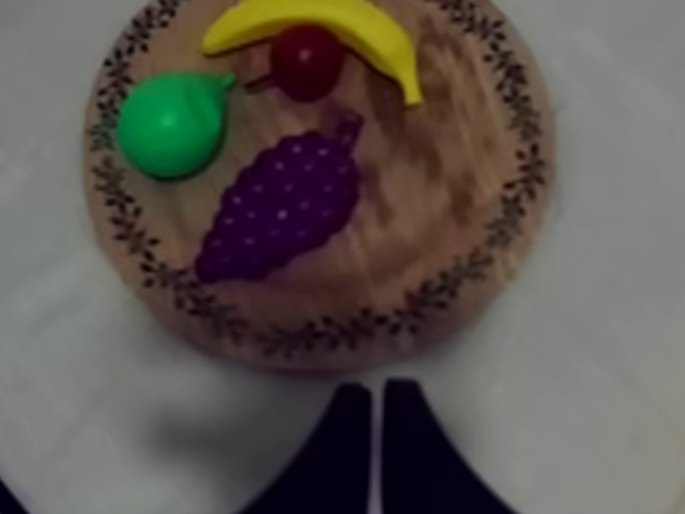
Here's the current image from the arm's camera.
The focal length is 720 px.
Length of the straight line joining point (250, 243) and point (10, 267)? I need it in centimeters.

About 17.6 cm, straight-line.

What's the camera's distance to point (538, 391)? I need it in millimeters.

417 mm, roughly.

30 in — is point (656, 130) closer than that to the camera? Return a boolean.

true

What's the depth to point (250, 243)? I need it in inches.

16.0 in.

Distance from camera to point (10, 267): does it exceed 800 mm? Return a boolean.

false

